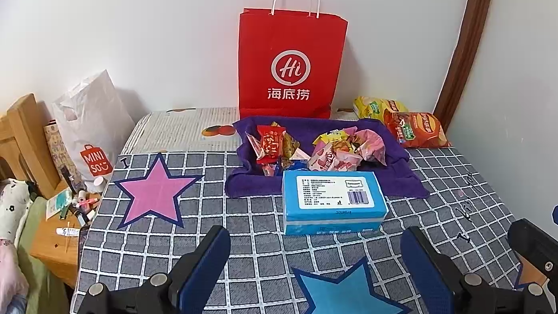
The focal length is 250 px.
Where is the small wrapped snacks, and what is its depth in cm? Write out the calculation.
Pixel: (319, 148)
Endpoints: (313, 152), (384, 147)
Size in the image = √((384 − 313)² + (152 − 147)²) = 71 px
Actual size ≈ 13.7 cm
Depth = focal length × actual size ÷ size in the image = 250 × 13.7 ÷ 71 = 48.2 cm
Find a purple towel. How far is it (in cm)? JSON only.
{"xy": [399, 181], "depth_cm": 45.0}
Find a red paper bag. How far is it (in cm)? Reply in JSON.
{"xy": [291, 65], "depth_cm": 49.5}
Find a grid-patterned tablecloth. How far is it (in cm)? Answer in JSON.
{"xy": [432, 205], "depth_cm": 45.7}
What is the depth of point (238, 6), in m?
0.480
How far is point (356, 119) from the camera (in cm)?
69.1
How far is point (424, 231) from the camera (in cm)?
40.4
